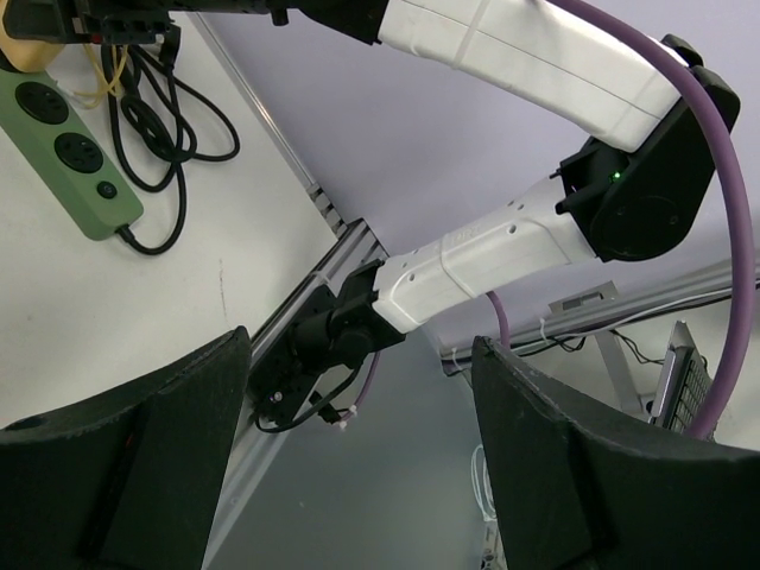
- Is the robot hand farther left than the green power strip?
- no
- Moving the gripper left: does that take it away from the yellow plug?
- no
